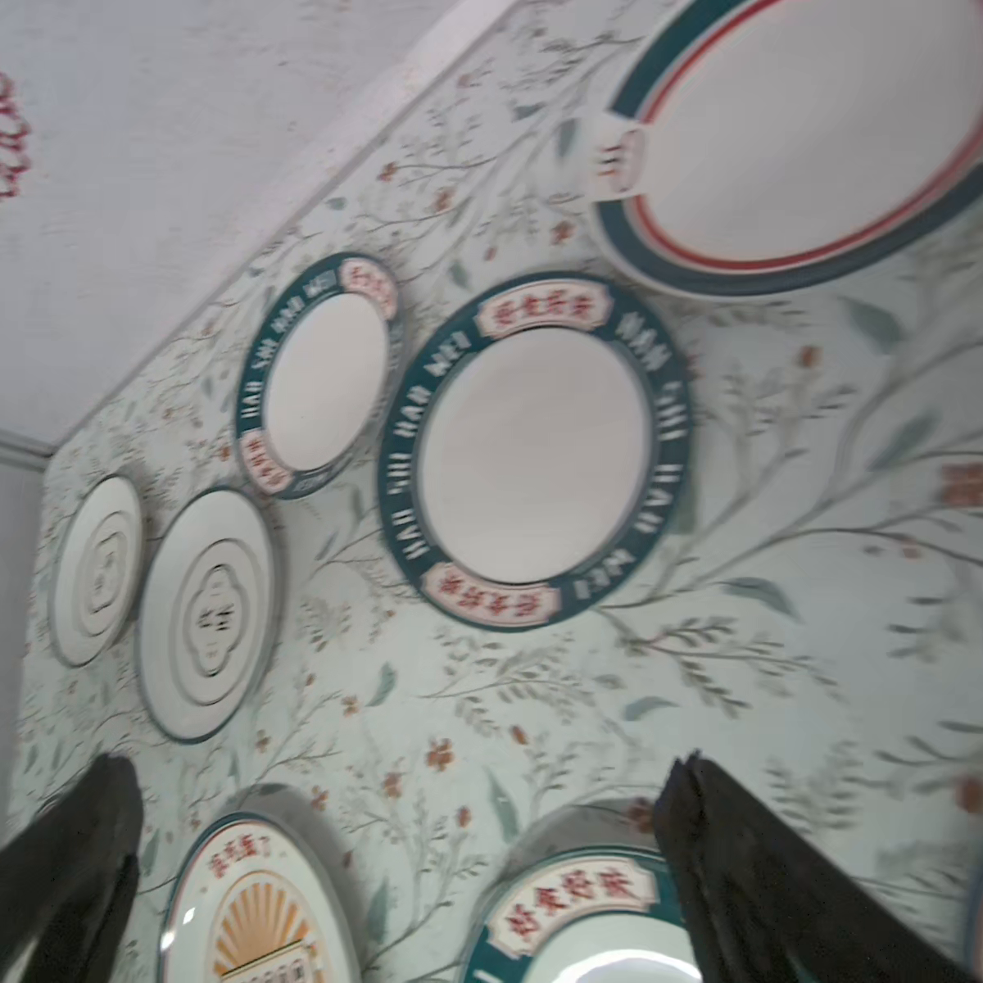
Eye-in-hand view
Query: Is the glossy round teal-rimmed plate at x=797, y=131 located on the left relative to the gripper in this image? (Y/N)
Result: N
Query: How far to go forward till I'm level with the glossy round teal-rimmed plate at x=797, y=131? Use a full sentence.
Result: The forward distance from the fingertips along the approach axis to the glossy round teal-rimmed plate at x=797, y=131 is 24.0 centimeters.
